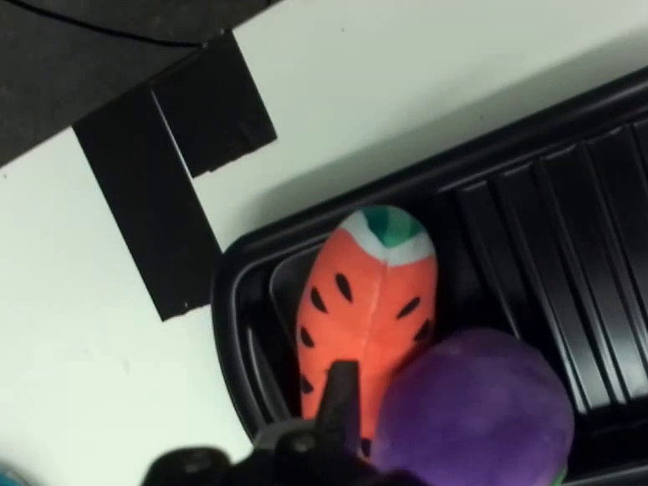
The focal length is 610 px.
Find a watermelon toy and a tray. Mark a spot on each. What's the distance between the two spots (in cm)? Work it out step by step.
Watermelon toy: at (365, 310), depth ≈ 22.3 cm
Tray: at (640, 220), depth ≈ 24.8 cm
Gap across the image ≈ 11.5 cm
Depth gap = 24.8 - 22.3 = 2.5 cm
Distance = sqrt(gap across the image^2 + depth gap^2) = sqrt(11.5^2 + 2.5^2) = 11.8 cm
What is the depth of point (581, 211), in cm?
25.3
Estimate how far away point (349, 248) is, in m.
0.215
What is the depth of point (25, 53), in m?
1.225
